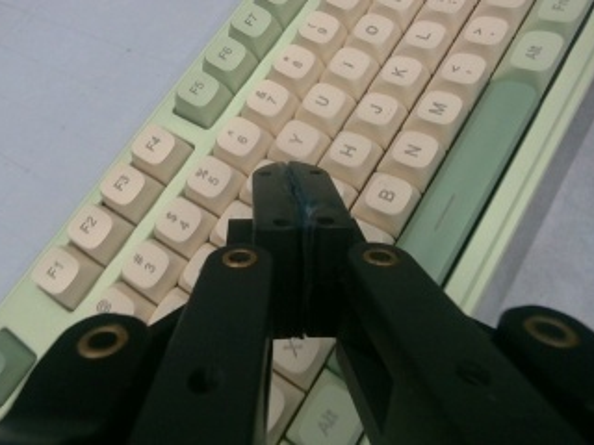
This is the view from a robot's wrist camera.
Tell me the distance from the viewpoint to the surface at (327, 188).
0.105 metres
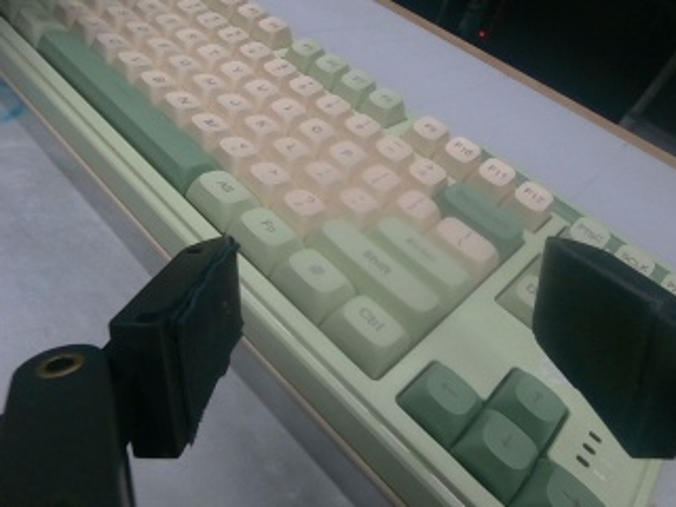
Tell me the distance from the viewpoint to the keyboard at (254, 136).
0.189 metres
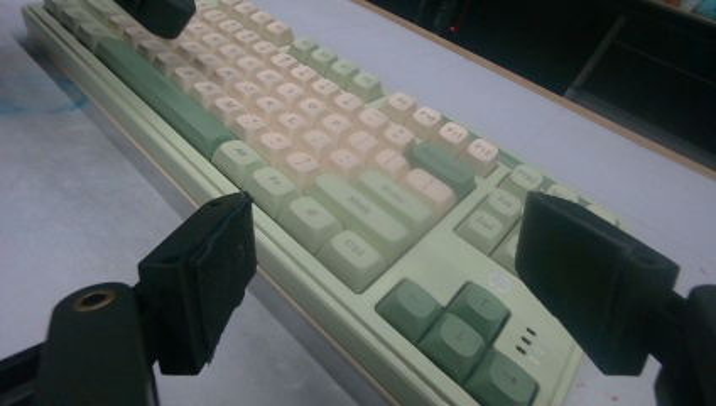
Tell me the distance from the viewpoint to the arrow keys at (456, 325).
0.125 metres
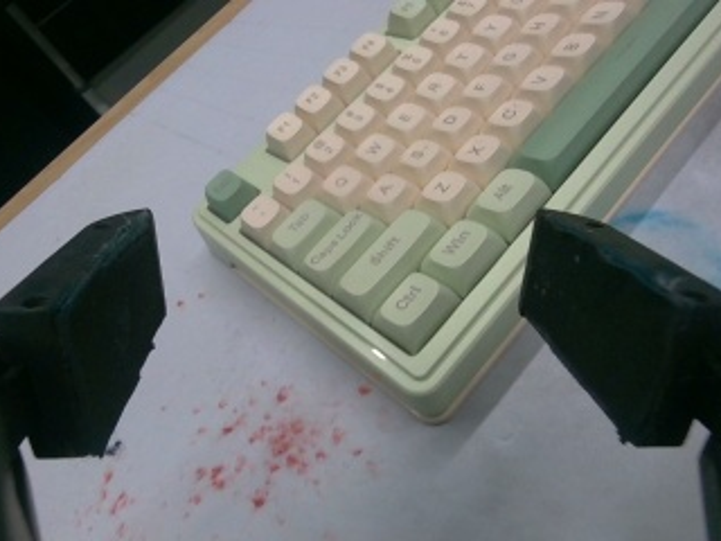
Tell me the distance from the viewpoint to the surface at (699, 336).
0.073 metres
